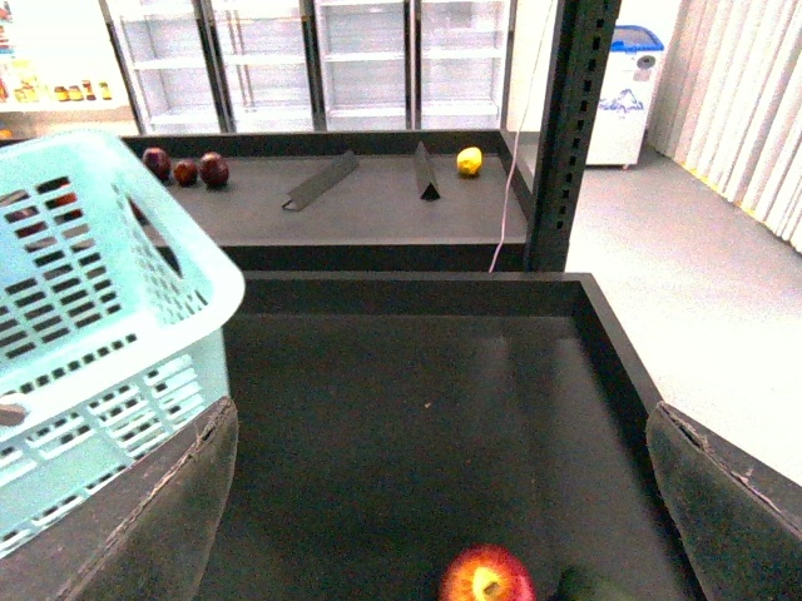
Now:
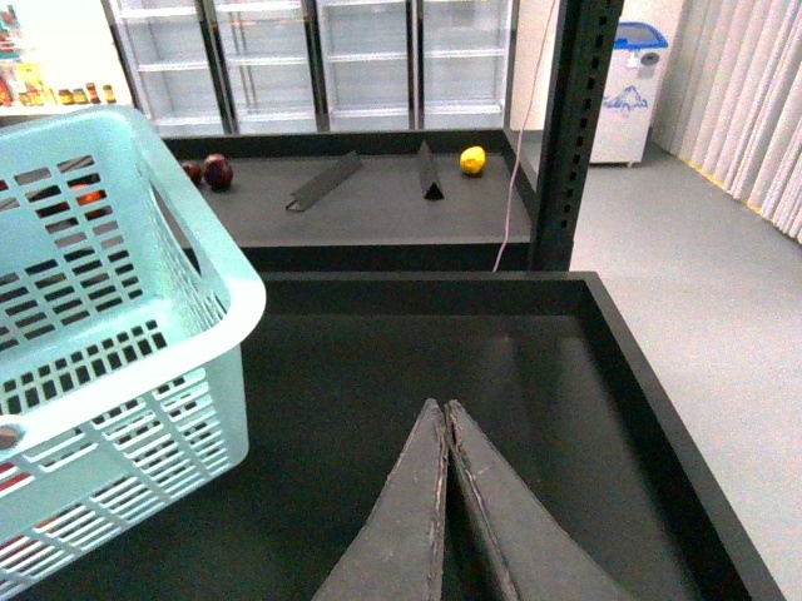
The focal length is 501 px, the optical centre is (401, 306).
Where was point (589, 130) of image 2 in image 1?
[586, 132]
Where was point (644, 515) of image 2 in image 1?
[638, 515]
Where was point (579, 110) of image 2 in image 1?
[576, 112]
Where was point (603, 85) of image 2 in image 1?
[599, 87]
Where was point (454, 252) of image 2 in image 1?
[450, 252]
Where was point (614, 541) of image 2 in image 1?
[608, 541]
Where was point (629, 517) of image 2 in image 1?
[623, 517]
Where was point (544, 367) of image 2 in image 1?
[539, 367]
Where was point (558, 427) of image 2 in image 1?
[552, 427]
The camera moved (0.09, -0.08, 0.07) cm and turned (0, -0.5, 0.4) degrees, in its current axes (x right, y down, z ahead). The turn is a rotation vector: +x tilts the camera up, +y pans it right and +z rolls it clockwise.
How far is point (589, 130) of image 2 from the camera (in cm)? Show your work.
In image 1: (586, 132)
Lens distortion: small
Corrected for the turn = (586, 132) rotated by (0, 0.5, -0.4) degrees = (590, 130)
Disparity in x = 590 − 589 = 1 px, too small to triangulate
Depth ≈ 67.5 cm
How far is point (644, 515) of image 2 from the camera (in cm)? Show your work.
In image 1: (638, 515)
Lens distortion: small
Corrected for the turn = (638, 515) rotated by (0, 0.5, -0.4) degrees = (645, 514)
Disparity in x = 645 − 644 = 1 px, too small to triangulate
Depth ≈ 51.0 cm
